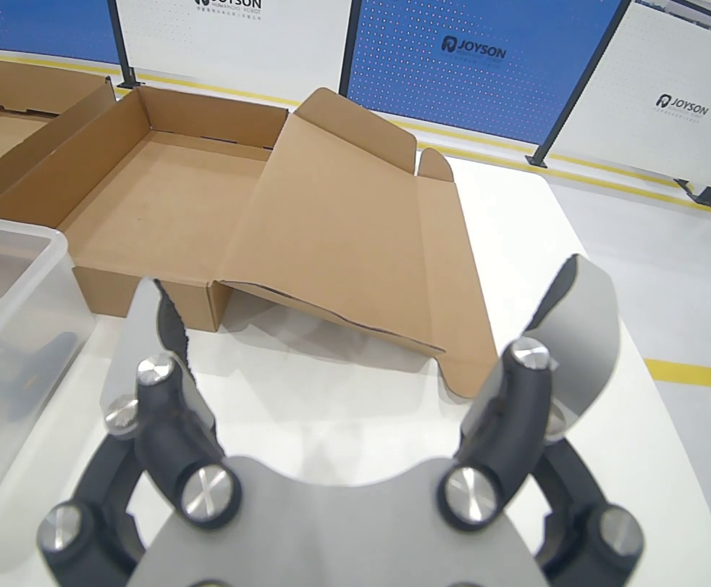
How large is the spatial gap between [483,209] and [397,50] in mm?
2040

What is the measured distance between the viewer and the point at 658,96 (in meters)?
2.012

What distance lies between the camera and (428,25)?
1883 millimetres

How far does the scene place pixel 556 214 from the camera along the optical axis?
0.526m

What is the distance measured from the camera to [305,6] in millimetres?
1852

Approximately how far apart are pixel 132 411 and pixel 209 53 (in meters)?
2.710

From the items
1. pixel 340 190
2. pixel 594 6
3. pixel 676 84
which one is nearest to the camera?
pixel 340 190

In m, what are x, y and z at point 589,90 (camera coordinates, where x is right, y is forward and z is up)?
(1.481, 2.050, 1.266)

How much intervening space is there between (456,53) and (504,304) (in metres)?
2.222

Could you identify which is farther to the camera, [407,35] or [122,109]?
[407,35]

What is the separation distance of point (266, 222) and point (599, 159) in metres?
2.904

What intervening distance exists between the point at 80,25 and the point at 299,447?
306.6 cm

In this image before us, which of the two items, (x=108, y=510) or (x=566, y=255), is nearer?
(x=108, y=510)

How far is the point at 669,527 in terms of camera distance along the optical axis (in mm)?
273

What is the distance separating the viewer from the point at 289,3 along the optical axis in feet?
6.038

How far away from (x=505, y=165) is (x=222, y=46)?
2016 millimetres

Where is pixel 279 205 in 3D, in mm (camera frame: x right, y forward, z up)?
(-75, 334, 86)

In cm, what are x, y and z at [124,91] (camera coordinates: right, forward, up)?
(-154.7, 209.6, 133.9)

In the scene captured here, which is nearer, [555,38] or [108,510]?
[108,510]

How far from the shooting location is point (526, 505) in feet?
0.877

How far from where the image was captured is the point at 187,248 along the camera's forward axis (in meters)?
0.359

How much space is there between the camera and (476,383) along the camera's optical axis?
0.312 metres

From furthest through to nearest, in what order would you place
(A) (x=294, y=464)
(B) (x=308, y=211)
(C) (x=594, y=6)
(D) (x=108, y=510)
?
(C) (x=594, y=6) > (B) (x=308, y=211) > (A) (x=294, y=464) > (D) (x=108, y=510)
